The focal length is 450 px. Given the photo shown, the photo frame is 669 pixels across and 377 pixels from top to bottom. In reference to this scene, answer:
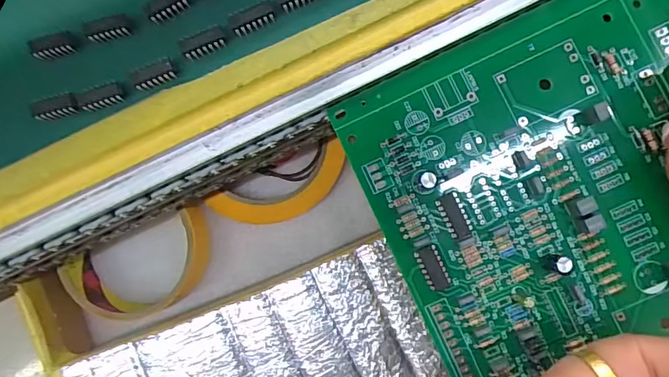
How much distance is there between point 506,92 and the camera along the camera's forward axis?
7.50 inches

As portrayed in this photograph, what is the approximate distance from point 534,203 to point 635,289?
0.175 ft

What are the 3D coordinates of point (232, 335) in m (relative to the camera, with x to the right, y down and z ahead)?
(-0.068, 0.098, 0.296)

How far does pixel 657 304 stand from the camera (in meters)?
0.183

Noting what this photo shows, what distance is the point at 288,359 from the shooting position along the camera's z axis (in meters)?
0.290

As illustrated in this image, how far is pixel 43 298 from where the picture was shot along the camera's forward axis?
0.263m

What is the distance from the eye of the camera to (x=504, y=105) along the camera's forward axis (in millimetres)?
190

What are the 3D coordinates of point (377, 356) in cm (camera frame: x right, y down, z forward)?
(2.8, 10.7, 28.4)

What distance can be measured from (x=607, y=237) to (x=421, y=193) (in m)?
0.078

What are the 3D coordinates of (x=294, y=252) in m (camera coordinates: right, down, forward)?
(-0.025, 0.040, 0.280)

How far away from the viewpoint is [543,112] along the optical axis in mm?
189

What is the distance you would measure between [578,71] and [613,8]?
30 mm

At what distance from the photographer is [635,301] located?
0.603ft

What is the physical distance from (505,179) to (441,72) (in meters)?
0.053

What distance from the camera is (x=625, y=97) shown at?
0.186 meters

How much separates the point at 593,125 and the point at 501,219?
5.5cm

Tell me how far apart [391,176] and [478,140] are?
0.130 ft

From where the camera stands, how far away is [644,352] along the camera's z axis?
0.137 meters
